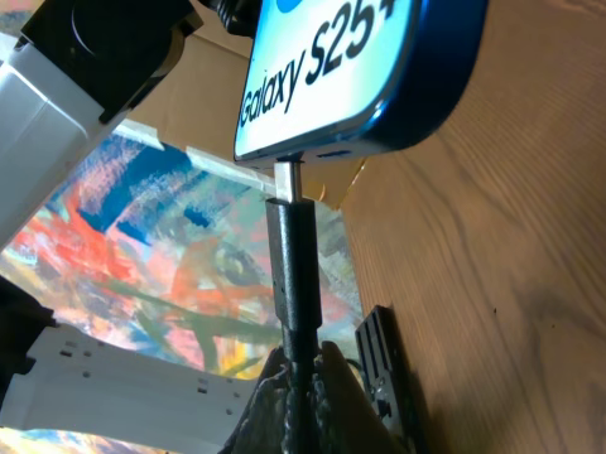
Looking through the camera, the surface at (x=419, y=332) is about 47 cm away.
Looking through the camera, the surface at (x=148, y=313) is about 103 cm away.
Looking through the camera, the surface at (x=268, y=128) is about 7 cm away.
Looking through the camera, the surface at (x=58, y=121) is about 21 cm away.
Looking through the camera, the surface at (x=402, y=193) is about 63 cm away.
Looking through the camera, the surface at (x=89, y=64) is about 20 cm away.
